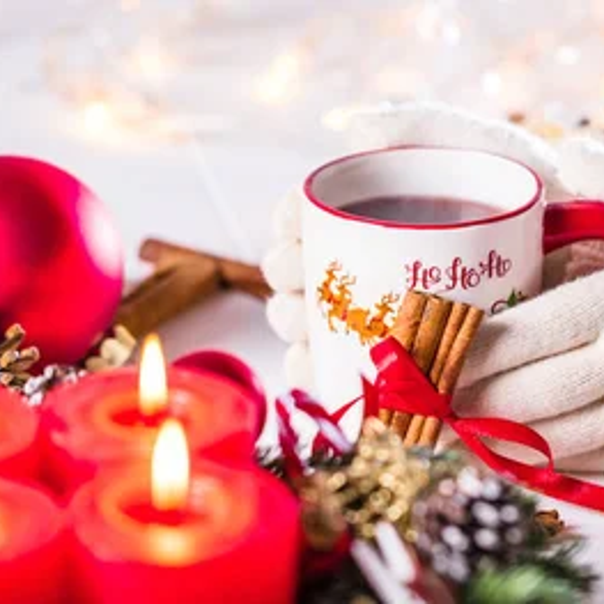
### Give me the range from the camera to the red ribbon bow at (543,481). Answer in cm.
Around 87.4 cm

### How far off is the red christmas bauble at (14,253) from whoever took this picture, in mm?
Around 927 mm

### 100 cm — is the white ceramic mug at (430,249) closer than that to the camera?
Yes

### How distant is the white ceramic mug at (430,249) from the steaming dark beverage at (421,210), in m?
Around 0.055 m

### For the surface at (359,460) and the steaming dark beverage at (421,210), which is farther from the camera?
The steaming dark beverage at (421,210)

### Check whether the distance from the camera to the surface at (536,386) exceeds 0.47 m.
Yes

